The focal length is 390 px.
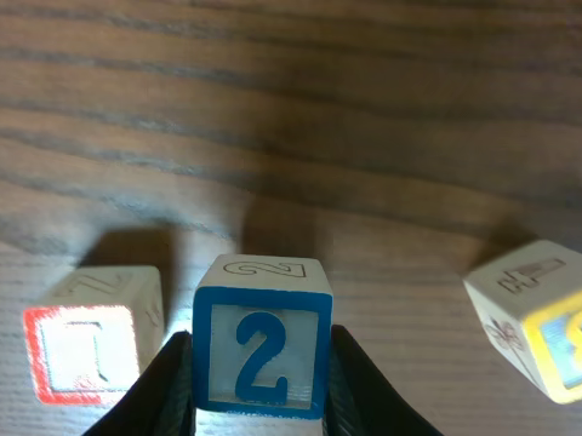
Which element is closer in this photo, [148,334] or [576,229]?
[148,334]

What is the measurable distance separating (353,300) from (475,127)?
6.8 centimetres

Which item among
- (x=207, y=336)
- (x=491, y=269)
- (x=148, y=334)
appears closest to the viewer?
(x=207, y=336)

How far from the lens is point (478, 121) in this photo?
0.13m

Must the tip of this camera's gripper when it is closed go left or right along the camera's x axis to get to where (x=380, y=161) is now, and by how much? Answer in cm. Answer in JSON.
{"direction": "right", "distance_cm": 3.7}

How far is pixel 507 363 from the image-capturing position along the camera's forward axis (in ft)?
0.49

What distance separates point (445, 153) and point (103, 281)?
113 mm

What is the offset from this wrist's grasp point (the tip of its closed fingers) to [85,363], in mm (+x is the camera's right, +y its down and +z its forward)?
(-46, 5, 6)

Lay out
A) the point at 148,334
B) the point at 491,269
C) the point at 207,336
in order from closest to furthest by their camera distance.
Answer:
the point at 207,336
the point at 148,334
the point at 491,269

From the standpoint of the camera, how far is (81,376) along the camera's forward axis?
4.00 inches

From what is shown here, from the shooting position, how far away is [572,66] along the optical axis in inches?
4.99

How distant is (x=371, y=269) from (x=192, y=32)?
0.309ft

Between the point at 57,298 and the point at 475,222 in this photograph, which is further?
the point at 475,222

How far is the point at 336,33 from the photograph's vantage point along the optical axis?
0.387ft

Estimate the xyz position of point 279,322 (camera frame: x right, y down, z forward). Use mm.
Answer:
(-3, 22, 84)

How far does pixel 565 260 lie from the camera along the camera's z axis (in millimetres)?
121

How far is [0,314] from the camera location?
0.13 metres

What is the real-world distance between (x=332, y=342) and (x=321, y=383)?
1.4 centimetres

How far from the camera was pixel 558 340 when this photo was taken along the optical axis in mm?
111

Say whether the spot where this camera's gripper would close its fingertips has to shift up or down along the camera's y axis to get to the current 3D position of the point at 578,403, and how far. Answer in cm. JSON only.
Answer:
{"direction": "down", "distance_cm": 3.4}

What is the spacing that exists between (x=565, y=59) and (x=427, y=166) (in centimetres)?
5.0

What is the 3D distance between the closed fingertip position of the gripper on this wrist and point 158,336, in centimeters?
4.4

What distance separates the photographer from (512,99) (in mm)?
127

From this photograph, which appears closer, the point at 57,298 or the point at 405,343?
the point at 57,298

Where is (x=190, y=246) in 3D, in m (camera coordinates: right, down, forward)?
(-0.033, 0.009, 0.128)

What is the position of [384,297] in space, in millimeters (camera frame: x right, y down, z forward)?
(32, 27, 138)

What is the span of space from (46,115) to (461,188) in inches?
5.25
